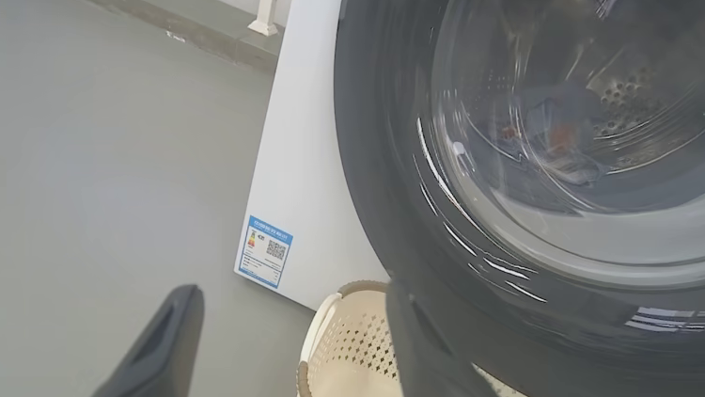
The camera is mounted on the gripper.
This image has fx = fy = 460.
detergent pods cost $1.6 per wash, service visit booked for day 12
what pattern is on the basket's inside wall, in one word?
holes
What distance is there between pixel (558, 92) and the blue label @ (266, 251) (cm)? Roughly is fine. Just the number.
37
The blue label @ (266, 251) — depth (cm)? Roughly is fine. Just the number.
59
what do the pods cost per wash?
The pods cost $1.6 per wash.
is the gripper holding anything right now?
no, nothing between the fingers
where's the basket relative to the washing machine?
under the door, in front
